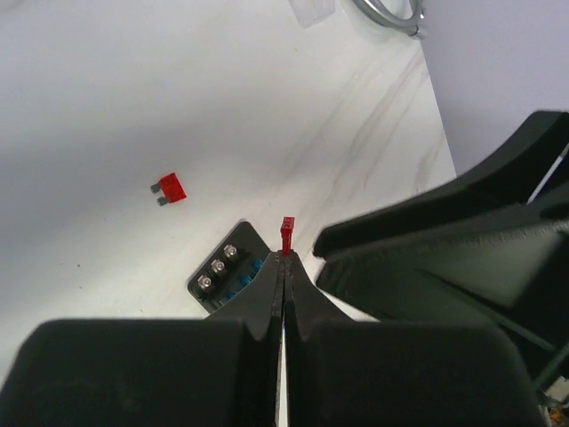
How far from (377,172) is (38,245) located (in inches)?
13.86

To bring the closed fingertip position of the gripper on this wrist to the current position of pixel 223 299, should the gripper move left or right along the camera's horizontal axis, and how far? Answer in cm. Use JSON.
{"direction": "left", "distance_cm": 3.4}

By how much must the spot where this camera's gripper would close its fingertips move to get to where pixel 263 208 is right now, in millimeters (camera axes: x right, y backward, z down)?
(-11, -140, -23)

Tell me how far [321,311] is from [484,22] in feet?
2.116

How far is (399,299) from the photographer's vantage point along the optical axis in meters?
0.129

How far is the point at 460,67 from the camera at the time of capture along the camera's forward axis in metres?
0.579

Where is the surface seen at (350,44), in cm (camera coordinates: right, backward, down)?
(8.2, -42.6, -21.1)

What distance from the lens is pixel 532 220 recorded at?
112 mm

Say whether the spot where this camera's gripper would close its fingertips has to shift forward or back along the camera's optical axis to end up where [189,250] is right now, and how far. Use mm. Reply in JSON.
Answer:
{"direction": "forward", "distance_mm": 88}

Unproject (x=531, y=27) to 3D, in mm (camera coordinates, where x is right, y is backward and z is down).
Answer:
(368, -513, -280)

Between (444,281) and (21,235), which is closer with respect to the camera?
(444,281)

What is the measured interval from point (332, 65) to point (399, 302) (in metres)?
0.332

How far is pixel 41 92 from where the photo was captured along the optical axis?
18.9cm

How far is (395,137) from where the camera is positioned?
0.474 meters

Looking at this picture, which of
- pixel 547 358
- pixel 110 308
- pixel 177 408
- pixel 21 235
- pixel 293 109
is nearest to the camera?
pixel 177 408

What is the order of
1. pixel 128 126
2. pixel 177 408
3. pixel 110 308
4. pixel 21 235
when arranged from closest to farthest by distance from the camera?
pixel 177 408 → pixel 21 235 → pixel 110 308 → pixel 128 126

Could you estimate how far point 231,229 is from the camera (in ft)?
0.866

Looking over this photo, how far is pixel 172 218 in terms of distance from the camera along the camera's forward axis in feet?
0.761

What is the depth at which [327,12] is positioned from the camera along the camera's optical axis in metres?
0.399

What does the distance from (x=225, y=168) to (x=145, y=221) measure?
76mm

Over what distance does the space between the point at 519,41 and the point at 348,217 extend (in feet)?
1.397

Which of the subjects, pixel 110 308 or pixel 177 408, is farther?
pixel 110 308

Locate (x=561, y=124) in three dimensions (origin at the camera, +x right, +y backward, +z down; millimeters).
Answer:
(117, -145, -38)

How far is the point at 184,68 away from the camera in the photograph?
0.256m

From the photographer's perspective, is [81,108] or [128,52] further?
[128,52]

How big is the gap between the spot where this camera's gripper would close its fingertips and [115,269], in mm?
108

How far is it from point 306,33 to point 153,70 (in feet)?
0.640
